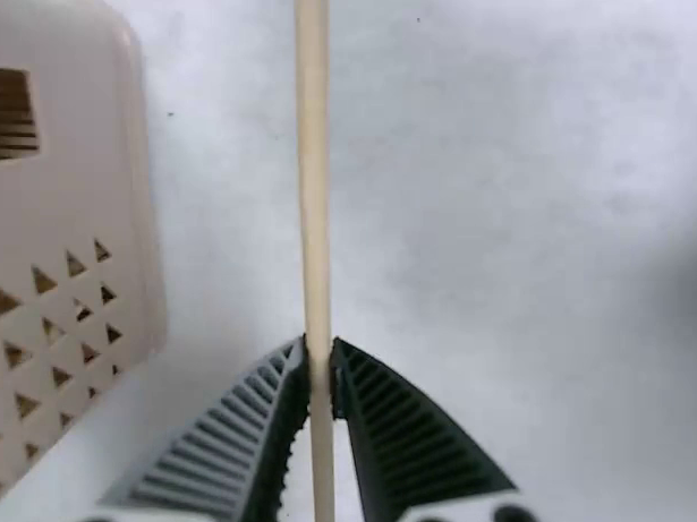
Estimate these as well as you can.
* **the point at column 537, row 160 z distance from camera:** 7.0 in
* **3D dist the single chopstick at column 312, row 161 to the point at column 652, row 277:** 5.8 in
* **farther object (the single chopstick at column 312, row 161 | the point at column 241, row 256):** the point at column 241, row 256
